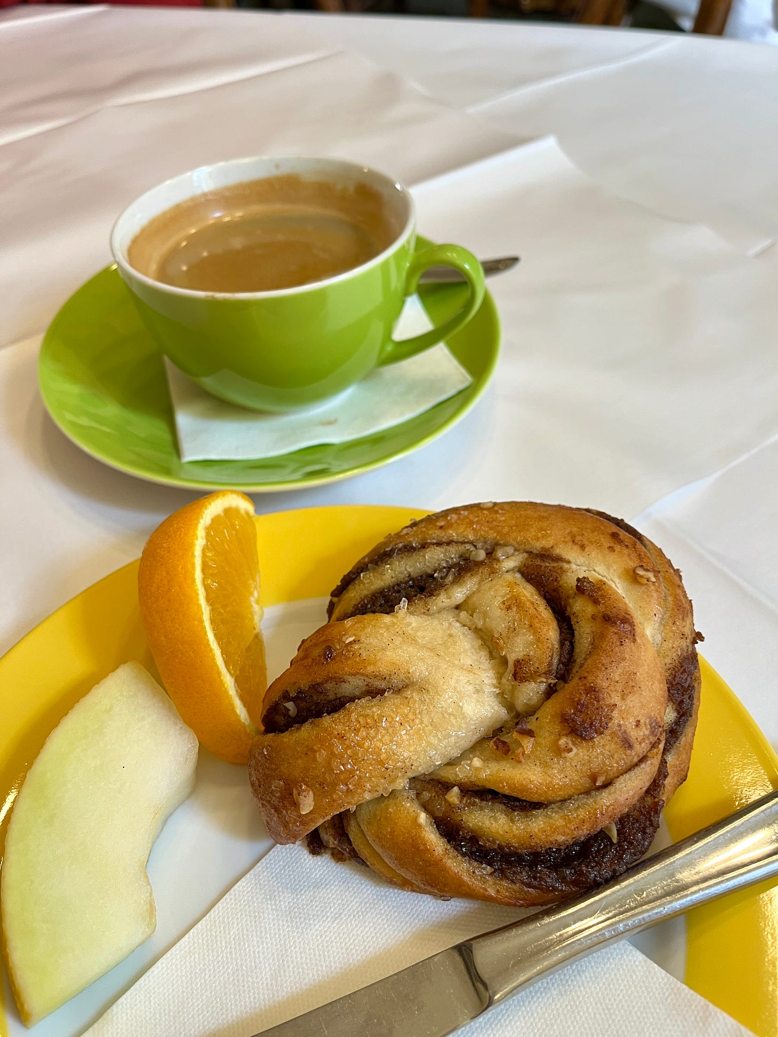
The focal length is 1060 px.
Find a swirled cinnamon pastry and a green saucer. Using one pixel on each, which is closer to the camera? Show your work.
Swirled cinnamon pastry: at (489, 705), depth ~ 24.7 cm
Green saucer: at (141, 413), depth ~ 35.5 cm
Comparison: 24.7 < 35.5
Closer: swirled cinnamon pastry
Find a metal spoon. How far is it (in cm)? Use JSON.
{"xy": [456, 275], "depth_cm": 38.5}
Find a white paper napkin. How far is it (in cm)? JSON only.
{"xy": [324, 420], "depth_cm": 35.1}
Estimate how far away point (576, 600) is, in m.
0.253
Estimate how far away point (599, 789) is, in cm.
23.9
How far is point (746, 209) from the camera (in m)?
0.450
